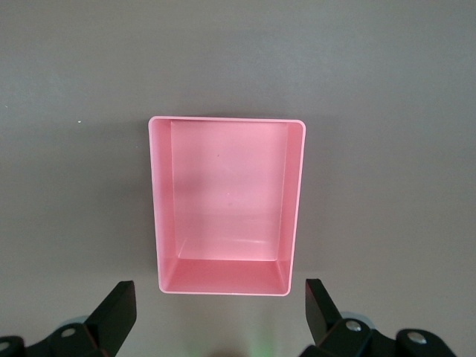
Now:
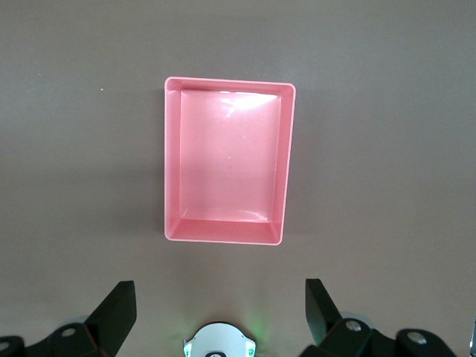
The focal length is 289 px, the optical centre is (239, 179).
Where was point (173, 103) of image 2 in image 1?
[161, 143]
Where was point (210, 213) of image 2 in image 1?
[209, 251]
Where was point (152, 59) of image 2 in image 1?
[135, 85]
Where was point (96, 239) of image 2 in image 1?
[86, 281]
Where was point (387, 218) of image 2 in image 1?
[406, 252]
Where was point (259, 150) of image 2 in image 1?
[262, 185]
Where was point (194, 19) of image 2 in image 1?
[182, 37]
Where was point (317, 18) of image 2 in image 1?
[331, 32]
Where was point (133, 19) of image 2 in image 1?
[109, 39]
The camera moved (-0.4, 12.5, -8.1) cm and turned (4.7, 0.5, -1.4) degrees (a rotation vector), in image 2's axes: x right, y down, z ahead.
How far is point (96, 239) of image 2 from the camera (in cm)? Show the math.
Match in image 1: (86, 281)
Lens distortion: small
With the camera's turn undone = (86, 281) rotated by (-4.7, -0.5, 1.4) degrees = (75, 305)
Shift in y = 305 - 239 = 66 px
Pixels from centre = 305 - 179 = 126 px
Depth = (focal length * move down - pixels from centre * move ahead) / shift = (289 * 12.5 - 126 * (-8.1)) / 66 = (3612.5 - (-1020.6)) / 66 = 4633.1 / 66 = 70.2 cm
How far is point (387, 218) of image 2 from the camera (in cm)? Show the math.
Match in image 1: (406, 252)
Lens distortion: small
With the camera's turn undone = (406, 252) rotated by (-4.7, -0.5, 1.4) degrees = (405, 282)
Shift in y = 282 - 218 = 64 px
Pixels from centre = 282 - 179 = 103 px
Depth = (focal length * move down - pixels from centre * move ahead) / shift = (289 * 12.5 - 103 * (-8.1)) / 64 = (3612.5 - (-834.3)) / 64 = 4446.8 / 64 = 69.5 cm
